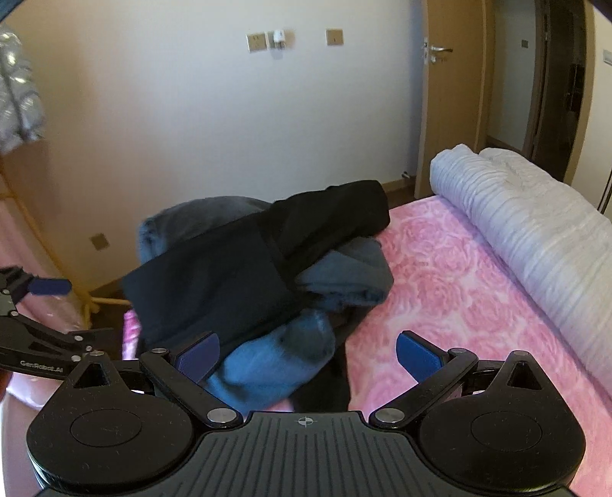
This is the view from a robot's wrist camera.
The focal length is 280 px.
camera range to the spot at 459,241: 629mm
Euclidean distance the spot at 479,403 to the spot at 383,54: 1569mm
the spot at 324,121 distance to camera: 1260mm
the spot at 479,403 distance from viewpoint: 54mm
